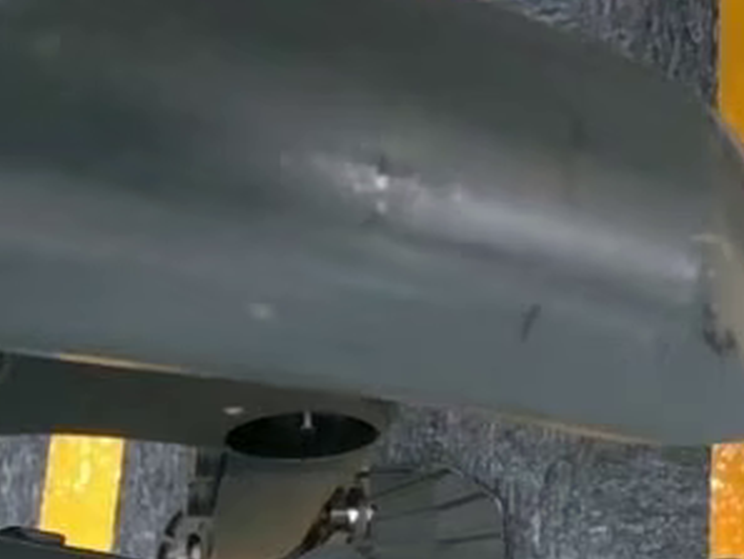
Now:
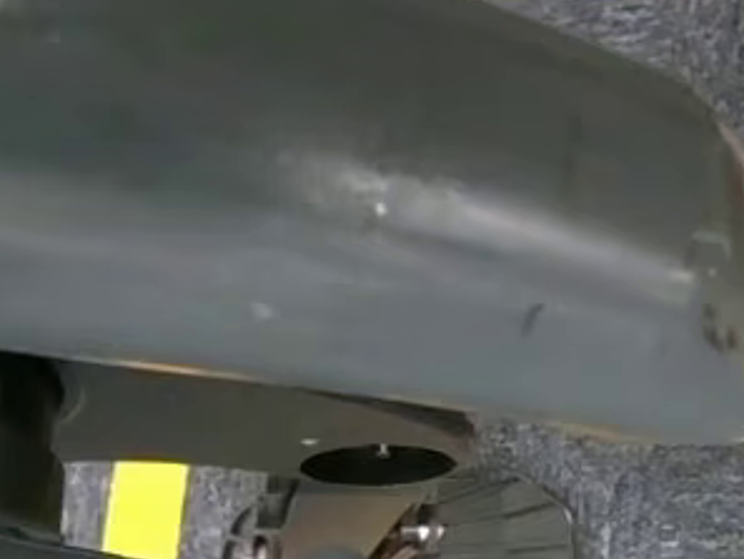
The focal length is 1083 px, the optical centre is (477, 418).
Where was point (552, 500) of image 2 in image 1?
[483, 490]
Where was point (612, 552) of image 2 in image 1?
[543, 539]
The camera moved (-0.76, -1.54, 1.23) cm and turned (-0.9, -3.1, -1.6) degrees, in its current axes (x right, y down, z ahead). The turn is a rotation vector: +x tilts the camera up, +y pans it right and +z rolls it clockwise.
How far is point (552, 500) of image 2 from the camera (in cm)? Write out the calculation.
Match in image 1: (483, 490)
Lens distortion: small
Corrected for the turn = (483, 490) rotated by (0.9, 3.1, 1.6) degrees = (540, 474)
Parallax in y = 474 - 500 = -26 px
Pixels from centre = 474 - 418 = 56 px
Depth = (focal length × move down - pixels from centre × move ahead) / parallax = (1083 × (-1.54) - 56 × 1.23) / (-26) = (-1667.82 - 68.88) / (-26) = -1736.7 / (-26) = 66.8 cm
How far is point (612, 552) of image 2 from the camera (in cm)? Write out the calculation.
Match in image 1: (543, 539)
Lens distortion: small
Corrected for the turn = (543, 539) rotated by (0.9, 3.1, 1.6) degrees = (599, 525)
Parallax in y = 525 - 552 = -27 px
Pixels from centre = 525 - 418 = 107 px
Depth = (focal length × move down - pixels from centre × move ahead) / parallax = (1083 × (-1.54) - 107 × 1.23) / (-27) = (-1667.82 - 131.61) / (-27) = -1799.43 / (-27) = 66.6 cm
